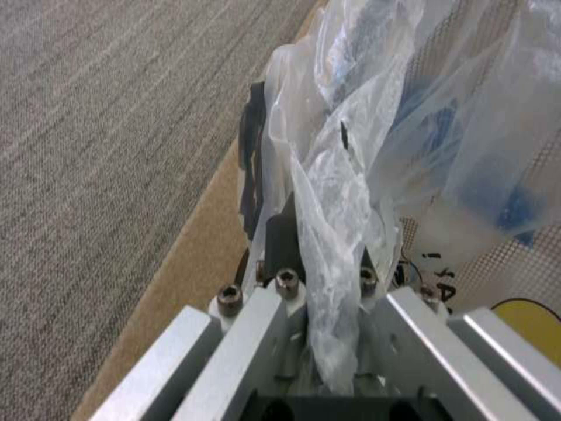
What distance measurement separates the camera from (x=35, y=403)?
294 mm

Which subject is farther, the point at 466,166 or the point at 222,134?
the point at 222,134

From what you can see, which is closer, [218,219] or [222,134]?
[218,219]

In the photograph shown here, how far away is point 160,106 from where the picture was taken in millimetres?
498

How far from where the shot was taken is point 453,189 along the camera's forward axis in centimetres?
19.8

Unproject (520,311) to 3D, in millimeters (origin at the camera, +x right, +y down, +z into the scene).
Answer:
(159, 49, 186)

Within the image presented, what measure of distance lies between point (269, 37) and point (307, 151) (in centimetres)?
60.5

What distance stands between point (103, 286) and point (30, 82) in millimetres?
312

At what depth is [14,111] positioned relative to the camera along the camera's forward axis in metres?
0.429

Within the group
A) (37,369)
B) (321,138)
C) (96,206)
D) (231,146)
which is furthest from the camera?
(231,146)

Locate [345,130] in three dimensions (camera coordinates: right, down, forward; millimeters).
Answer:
(25, -24, 111)

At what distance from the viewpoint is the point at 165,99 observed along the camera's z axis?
50.7 cm

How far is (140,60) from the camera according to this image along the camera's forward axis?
1.749 ft

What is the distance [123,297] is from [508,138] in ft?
1.309

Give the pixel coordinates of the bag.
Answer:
(333, 234)

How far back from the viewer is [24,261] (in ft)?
1.135

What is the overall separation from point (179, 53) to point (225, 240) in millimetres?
331

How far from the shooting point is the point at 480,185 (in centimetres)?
18.7
